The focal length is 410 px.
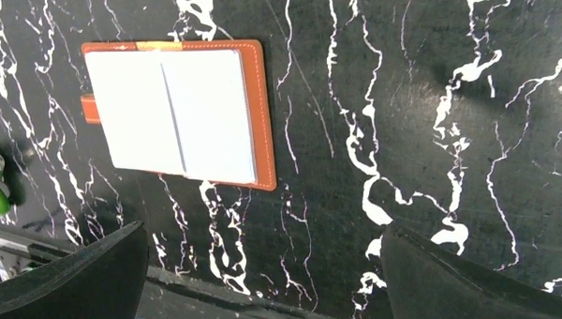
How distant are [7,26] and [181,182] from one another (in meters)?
0.207

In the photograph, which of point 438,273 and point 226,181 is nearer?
point 438,273

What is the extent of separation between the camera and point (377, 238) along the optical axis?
27.4 cm

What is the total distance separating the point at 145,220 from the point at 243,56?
20.3cm

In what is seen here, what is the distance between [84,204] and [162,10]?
239mm

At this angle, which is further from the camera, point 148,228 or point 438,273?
point 148,228

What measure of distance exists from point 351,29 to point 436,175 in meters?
0.096

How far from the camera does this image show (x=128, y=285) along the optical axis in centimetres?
12.4

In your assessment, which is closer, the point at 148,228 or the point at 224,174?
the point at 224,174

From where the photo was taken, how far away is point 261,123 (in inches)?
10.61

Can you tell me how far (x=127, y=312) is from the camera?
123 mm

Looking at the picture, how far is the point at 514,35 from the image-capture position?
0.632ft

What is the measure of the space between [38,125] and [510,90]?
15.65 inches

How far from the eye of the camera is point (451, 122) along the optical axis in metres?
0.221

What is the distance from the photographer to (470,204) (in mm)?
235

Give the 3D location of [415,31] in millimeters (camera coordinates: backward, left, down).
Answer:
(-211, -68, -65)

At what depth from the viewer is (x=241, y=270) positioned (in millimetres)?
349

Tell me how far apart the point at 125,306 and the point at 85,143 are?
288 millimetres

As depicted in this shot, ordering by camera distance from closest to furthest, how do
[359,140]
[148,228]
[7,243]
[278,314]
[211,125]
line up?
[359,140] → [211,125] → [278,314] → [148,228] → [7,243]

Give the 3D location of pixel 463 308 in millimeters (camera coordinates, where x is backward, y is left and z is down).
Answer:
(-86, -39, 32)

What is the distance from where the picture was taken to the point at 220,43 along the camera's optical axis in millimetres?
258

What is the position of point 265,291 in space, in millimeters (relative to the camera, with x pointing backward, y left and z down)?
(-346, 14, 114)

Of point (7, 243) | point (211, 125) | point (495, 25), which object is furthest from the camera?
point (7, 243)
